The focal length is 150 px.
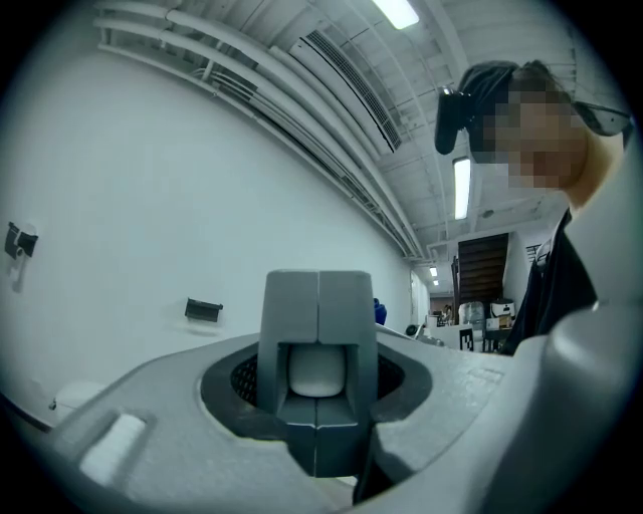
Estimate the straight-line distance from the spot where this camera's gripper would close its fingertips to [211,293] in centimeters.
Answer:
83.9

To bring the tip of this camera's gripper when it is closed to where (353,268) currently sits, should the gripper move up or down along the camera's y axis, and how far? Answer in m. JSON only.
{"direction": "down", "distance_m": 0.116}

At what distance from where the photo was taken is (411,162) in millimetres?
1534

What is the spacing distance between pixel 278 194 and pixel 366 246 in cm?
140.0

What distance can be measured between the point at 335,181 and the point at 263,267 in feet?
3.968

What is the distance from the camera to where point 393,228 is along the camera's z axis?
2560 millimetres

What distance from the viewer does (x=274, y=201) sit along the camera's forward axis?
109.3cm

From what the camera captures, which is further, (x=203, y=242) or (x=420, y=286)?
(x=420, y=286)

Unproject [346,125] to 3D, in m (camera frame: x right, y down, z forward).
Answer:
(0.253, -1.102, 1.060)

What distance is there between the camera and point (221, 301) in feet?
2.404

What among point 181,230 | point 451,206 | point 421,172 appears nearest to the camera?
point 181,230

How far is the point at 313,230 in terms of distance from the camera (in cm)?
134.6

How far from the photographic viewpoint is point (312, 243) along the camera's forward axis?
1.314 meters

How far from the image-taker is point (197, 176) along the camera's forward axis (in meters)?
0.707

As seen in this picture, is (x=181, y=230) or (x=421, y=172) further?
(x=421, y=172)

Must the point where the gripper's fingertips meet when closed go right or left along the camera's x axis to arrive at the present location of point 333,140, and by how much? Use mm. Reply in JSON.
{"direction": "right", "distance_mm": 140}

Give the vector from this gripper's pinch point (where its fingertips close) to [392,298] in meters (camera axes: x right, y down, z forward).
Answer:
(1.366, 0.764, 2.416)

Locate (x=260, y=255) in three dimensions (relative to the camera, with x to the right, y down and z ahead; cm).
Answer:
(-36.4, 1.1, 94.9)

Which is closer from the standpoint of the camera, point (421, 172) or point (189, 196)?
point (189, 196)

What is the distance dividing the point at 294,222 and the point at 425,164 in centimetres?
178.9

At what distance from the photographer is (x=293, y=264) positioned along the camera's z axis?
113.1 cm

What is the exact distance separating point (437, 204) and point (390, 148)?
1.538m

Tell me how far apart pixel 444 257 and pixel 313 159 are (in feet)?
13.595

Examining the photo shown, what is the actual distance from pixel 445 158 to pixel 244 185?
216.7 centimetres

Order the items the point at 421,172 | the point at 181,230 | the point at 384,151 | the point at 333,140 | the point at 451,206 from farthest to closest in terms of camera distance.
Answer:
1. the point at 451,206
2. the point at 421,172
3. the point at 384,151
4. the point at 333,140
5. the point at 181,230

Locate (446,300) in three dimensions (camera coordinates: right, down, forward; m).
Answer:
(4.539, 1.643, 4.215)

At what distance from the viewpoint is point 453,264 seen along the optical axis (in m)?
3.378
